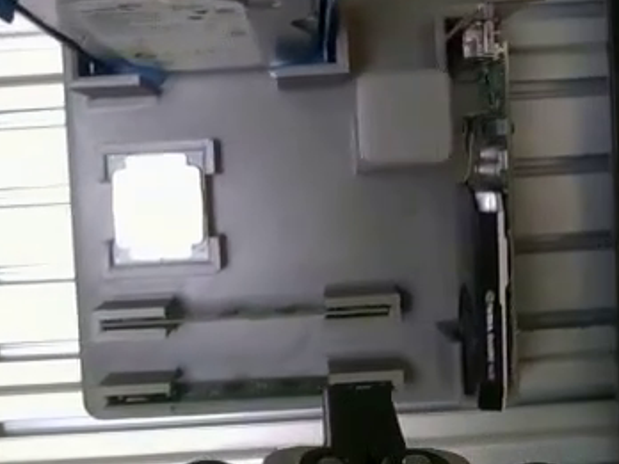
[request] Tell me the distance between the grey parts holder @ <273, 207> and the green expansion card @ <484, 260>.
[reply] Best guess: 11.3 cm.
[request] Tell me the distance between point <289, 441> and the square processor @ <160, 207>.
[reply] Best guess: 13.8 cm.
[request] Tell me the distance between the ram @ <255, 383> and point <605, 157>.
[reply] Best guess: 21.1 cm.
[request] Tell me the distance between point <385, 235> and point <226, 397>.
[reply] Best guess: 11.1 cm.
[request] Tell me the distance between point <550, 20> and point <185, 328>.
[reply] Best guess: 24.1 cm.
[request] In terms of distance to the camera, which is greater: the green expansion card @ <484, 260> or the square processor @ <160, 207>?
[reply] Looks like the square processor.
